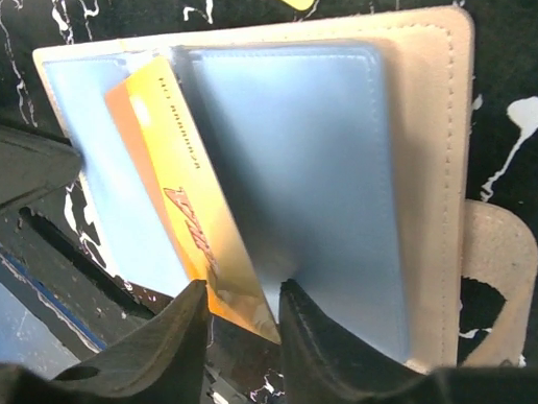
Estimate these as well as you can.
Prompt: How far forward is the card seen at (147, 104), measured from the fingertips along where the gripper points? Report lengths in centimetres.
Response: 2.7 cm forward.

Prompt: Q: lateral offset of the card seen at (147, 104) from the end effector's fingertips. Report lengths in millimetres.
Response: Roughly 26 mm to the left for the card seen at (147, 104).

